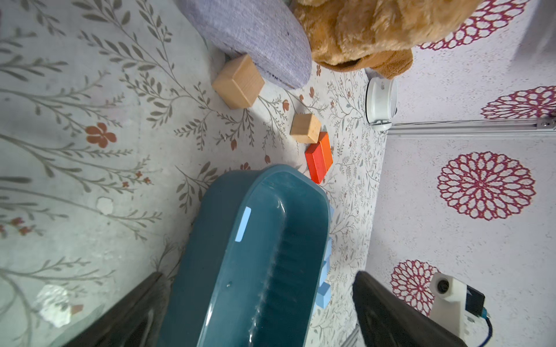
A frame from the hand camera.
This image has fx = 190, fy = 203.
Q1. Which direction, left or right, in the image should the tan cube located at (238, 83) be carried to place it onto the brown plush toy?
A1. right

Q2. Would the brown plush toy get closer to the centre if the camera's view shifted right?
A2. yes

